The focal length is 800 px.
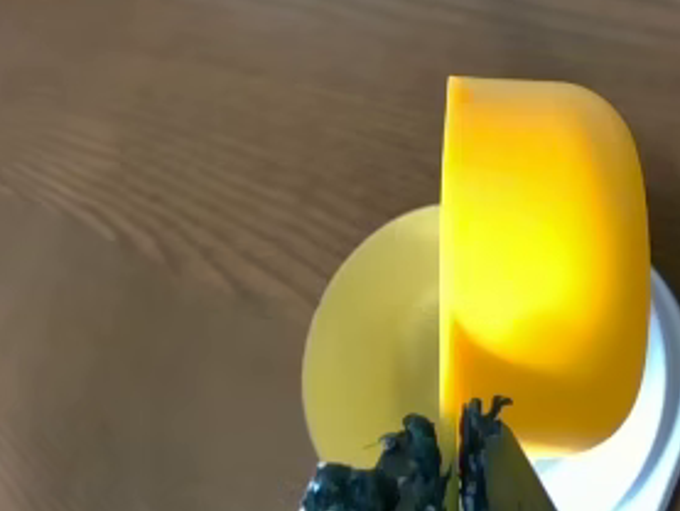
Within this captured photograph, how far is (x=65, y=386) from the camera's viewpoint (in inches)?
22.20

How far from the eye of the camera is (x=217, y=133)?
1.827 feet

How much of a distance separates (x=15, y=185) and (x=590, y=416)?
65.8 cm

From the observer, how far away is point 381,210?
0.445 metres

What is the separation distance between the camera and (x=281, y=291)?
0.473 m

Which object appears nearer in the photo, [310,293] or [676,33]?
[676,33]

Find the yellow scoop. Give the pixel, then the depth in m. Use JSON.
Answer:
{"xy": [546, 261], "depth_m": 0.112}

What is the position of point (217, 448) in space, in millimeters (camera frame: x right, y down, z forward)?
(-67, 107, 463)

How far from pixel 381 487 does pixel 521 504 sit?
15mm

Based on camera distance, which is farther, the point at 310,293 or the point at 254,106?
the point at 254,106

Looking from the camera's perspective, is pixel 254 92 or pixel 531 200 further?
pixel 254 92

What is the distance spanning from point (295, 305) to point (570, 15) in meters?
0.221

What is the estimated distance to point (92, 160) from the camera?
0.639 m

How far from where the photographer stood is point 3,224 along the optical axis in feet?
2.249

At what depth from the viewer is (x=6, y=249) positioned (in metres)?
0.671

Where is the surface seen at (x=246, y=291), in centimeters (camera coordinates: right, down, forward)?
(-5.4, 2.1, 49.0)

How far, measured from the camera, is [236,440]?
45.5cm
